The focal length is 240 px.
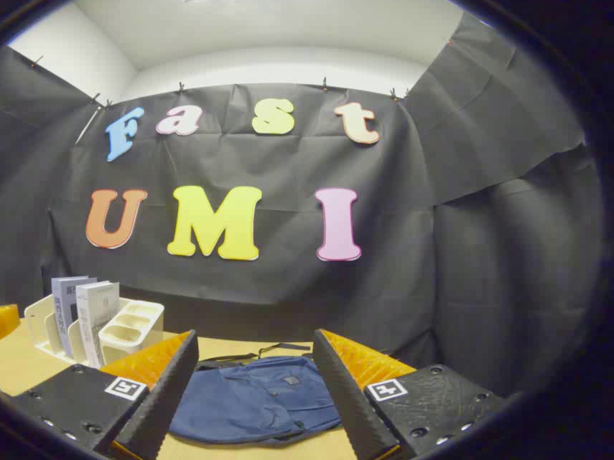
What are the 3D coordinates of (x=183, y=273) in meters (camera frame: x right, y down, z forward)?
(-0.432, 0.170, 0.737)

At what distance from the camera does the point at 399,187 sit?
89.9cm

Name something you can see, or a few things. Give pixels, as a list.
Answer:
- schoolbag (250,402)

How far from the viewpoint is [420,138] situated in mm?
893

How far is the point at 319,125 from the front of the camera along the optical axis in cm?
96.6

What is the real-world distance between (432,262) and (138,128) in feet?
4.928

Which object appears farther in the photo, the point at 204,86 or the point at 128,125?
the point at 204,86

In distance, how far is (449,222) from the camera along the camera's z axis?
76.5cm

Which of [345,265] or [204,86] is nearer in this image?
[345,265]

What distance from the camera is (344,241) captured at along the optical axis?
2.647 feet

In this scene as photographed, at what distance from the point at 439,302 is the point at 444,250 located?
8.73 inches

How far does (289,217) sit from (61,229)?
1.097 metres

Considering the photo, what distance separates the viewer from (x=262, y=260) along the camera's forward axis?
79.0 centimetres

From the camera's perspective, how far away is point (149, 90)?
0.928 m

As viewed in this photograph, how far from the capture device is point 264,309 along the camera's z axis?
75.6 cm

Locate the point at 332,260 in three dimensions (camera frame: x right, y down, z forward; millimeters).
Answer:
(89, 114, 801)

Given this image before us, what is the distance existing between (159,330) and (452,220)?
1.007 metres

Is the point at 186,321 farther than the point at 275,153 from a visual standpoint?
No
